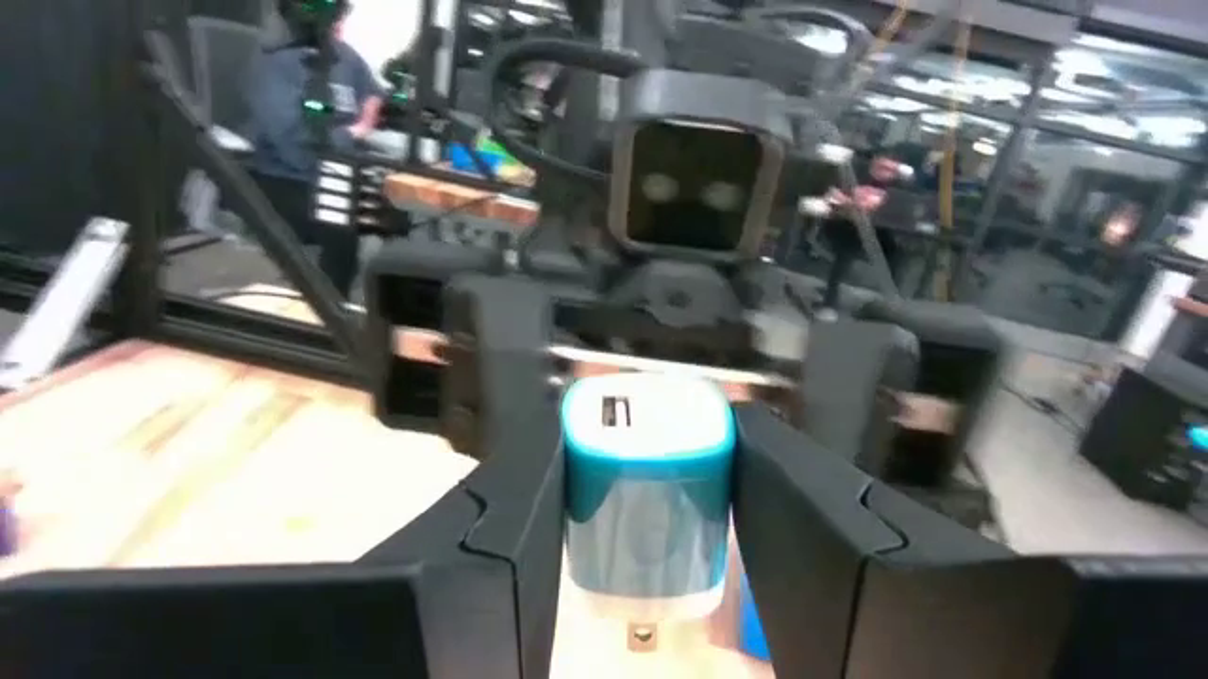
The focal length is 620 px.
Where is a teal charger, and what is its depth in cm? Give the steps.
Position in the image: (648, 421)
Opposite edges: (648, 374), (648, 621)
Span in pixels = 621 − 374 = 247 px
Real span ≈ 4.2 cm
Depth = focal length × real span ÷ span in pixels = 620 × 4.2 ÷ 247 = 10.5 cm
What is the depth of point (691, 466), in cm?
9.5
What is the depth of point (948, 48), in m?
3.937
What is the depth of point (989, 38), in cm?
391.2
